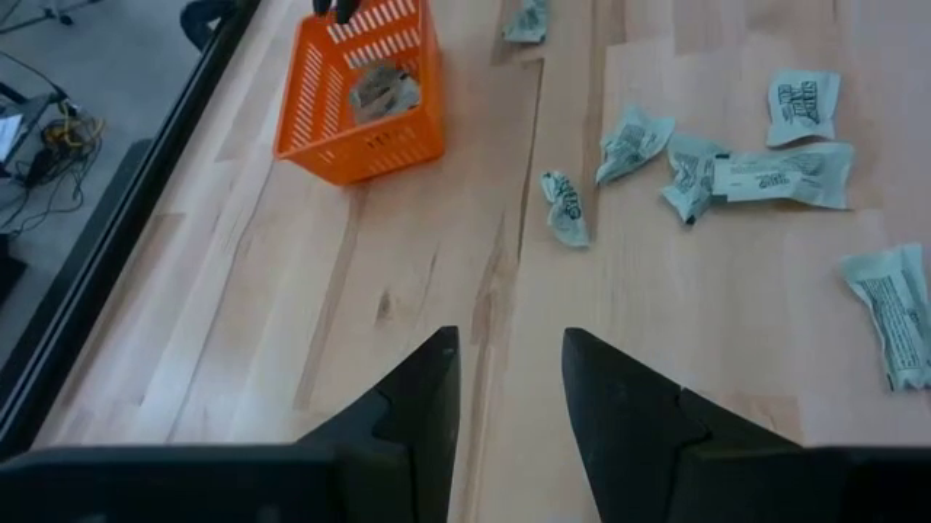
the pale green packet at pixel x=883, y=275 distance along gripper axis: 0.094 meters
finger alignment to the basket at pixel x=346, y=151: left: 0.092 meters; up: 0.020 meters
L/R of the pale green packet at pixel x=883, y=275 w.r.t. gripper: right
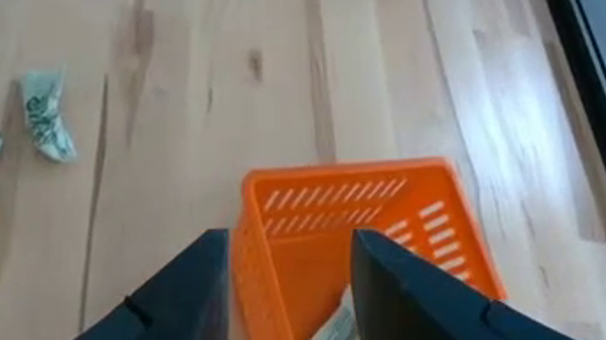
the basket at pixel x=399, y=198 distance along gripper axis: 0.167 meters
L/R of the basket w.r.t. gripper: right
